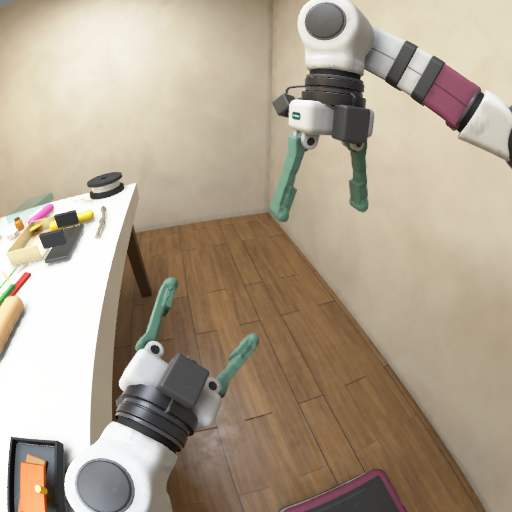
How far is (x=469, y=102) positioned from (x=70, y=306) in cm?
85.8

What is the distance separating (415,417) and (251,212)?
229.7 centimetres

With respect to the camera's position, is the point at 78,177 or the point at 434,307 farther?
the point at 78,177

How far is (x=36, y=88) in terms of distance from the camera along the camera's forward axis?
4.161 feet

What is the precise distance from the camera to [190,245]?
7.112 ft

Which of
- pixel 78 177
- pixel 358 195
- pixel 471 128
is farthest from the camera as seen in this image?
pixel 78 177

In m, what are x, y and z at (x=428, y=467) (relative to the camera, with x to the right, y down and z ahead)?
(0.777, 0.952, 0.686)

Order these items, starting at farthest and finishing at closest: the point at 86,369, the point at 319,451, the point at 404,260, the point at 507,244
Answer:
the point at 404,260
the point at 319,451
the point at 507,244
the point at 86,369

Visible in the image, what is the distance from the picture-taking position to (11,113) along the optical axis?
1.267m

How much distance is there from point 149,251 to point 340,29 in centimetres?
217.6

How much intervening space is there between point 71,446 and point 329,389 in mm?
1125

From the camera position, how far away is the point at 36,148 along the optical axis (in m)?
1.554

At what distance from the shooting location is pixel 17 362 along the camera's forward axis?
38.0 centimetres

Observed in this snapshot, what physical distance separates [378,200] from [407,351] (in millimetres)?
761

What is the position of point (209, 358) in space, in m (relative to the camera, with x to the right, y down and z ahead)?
(-0.245, 0.540, 1.266)

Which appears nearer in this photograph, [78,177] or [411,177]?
[411,177]

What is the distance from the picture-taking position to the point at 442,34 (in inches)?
19.59

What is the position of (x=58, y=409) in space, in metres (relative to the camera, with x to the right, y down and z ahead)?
(-0.375, 0.292, 0.324)

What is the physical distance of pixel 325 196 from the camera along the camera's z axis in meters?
1.595

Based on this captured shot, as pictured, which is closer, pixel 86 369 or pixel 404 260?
pixel 86 369

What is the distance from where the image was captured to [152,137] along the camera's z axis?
1929mm

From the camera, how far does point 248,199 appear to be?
2562mm

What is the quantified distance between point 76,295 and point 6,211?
2.367m
